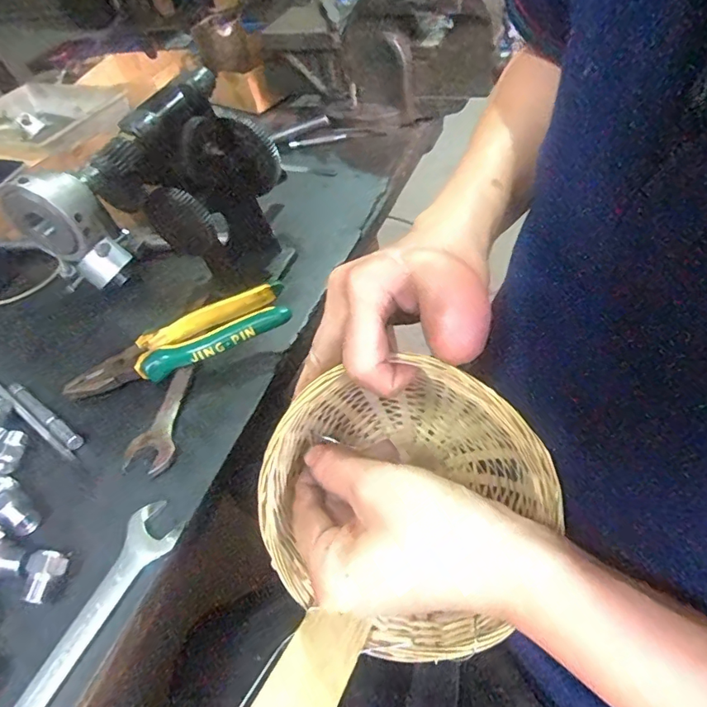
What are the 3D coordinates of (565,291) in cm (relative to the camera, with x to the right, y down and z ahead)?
(12.1, -3.6, 28.2)

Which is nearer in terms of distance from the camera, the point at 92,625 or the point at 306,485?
the point at 306,485

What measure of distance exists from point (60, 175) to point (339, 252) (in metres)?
0.27

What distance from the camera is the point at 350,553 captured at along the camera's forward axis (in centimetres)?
20.1

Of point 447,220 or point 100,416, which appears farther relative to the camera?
point 100,416

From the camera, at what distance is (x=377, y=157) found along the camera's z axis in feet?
2.01

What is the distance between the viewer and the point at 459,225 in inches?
10.51

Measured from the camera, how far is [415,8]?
22.32 inches

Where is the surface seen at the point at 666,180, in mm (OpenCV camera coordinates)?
(161, -89, 254)

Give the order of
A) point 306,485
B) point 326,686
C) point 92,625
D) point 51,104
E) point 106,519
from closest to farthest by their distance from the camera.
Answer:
point 326,686 < point 306,485 < point 92,625 < point 106,519 < point 51,104

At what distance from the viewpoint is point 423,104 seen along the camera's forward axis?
0.64 metres

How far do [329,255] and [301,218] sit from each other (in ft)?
0.24

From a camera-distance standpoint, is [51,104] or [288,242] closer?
[288,242]

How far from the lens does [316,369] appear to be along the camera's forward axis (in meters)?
0.26

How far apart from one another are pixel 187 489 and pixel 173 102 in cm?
28.1

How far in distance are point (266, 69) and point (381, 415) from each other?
0.60 metres

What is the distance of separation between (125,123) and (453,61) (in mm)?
424

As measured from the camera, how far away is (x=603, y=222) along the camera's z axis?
10.67 inches

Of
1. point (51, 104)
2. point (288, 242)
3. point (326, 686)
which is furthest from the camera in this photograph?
point (51, 104)

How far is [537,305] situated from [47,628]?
34.7 cm

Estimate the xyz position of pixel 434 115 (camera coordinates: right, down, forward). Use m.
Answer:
(0.106, -0.314, 0.650)

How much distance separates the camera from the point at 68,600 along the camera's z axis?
0.987 feet

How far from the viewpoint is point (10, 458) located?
365 millimetres
